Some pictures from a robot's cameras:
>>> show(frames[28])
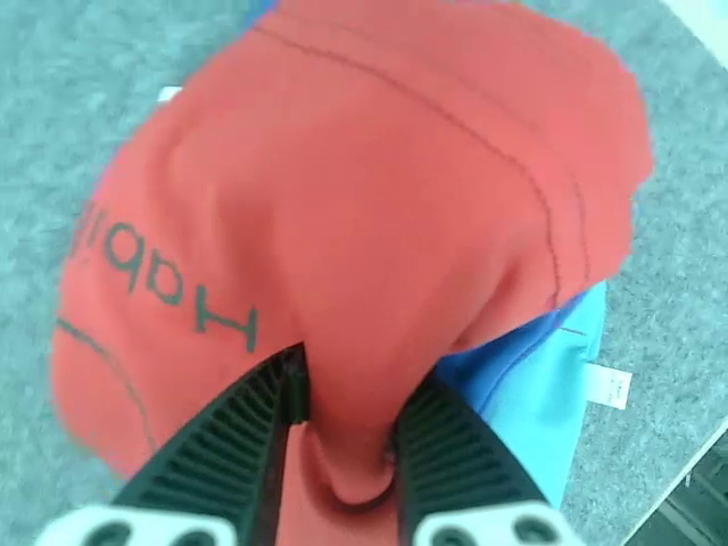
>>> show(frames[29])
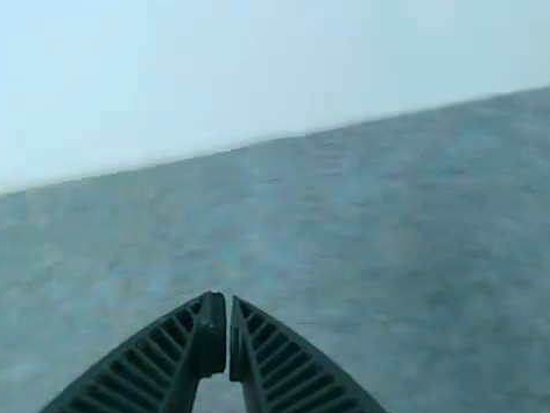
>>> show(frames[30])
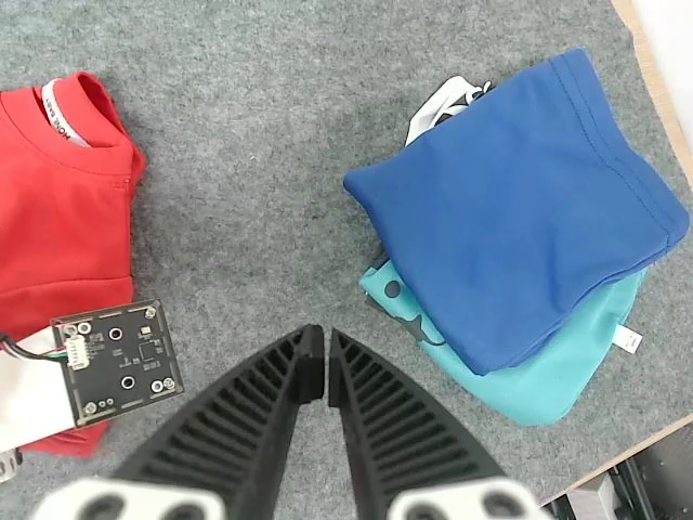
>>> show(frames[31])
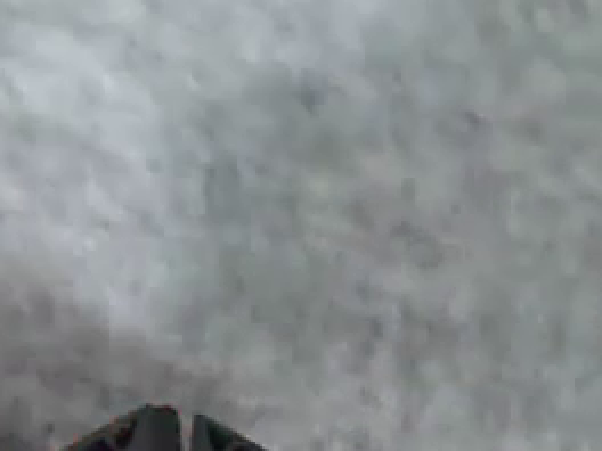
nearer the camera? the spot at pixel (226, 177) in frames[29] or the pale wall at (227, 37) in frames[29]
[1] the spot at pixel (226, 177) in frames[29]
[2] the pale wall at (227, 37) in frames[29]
[2]
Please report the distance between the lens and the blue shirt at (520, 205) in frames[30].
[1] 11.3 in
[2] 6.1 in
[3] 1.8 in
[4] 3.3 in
[1]
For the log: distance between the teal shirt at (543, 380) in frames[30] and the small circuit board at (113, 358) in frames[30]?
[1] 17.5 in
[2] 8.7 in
[2]
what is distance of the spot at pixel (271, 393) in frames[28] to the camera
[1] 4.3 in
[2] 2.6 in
[1]
